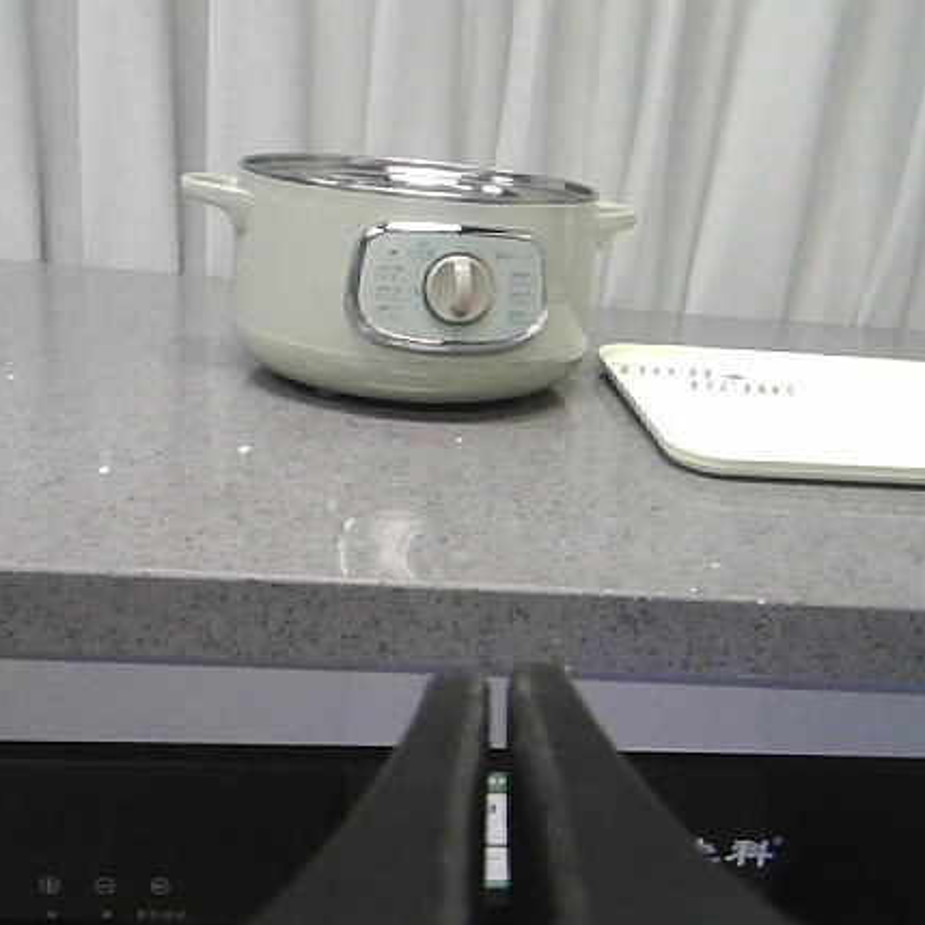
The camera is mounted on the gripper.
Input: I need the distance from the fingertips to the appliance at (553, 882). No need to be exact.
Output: Around 4 cm
